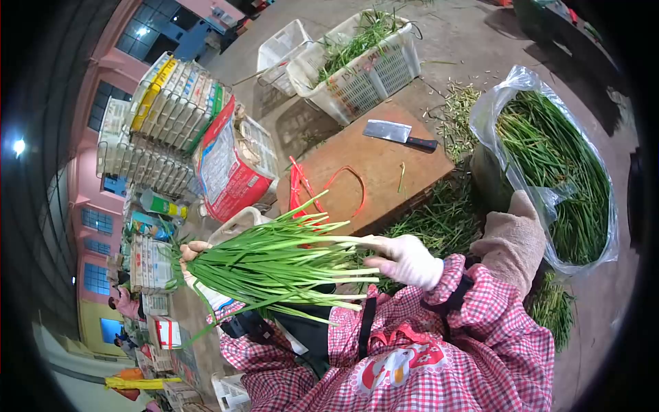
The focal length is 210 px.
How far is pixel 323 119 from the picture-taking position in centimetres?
129.6

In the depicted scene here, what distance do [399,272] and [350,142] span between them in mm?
539

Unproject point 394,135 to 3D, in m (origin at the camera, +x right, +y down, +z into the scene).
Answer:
(0.235, -0.216, 0.638)

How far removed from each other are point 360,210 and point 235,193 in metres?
0.659

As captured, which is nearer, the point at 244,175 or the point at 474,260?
the point at 474,260

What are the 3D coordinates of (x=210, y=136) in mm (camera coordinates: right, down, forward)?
(-800, -463, 1301)

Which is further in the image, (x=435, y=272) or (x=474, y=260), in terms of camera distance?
(x=474, y=260)

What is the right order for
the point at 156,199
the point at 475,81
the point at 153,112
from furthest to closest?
the point at 156,199 → the point at 153,112 → the point at 475,81

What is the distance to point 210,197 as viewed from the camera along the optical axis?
1.061 metres

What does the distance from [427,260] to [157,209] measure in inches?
105.04

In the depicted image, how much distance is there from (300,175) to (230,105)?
88.3 centimetres

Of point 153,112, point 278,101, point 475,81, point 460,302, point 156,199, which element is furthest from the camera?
point 156,199

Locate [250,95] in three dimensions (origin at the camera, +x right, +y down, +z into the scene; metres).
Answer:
(-0.795, -1.158, 2.013)

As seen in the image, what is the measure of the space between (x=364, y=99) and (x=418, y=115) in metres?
0.293

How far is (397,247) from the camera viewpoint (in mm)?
299

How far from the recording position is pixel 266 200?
3.997ft

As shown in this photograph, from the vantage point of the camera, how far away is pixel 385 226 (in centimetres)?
85.1

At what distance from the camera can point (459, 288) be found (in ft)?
0.838

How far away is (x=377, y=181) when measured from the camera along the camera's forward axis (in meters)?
0.639

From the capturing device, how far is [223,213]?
3.543ft

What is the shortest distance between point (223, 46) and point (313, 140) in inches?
216.35

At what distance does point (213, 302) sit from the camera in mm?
300

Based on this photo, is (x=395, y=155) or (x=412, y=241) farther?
(x=395, y=155)
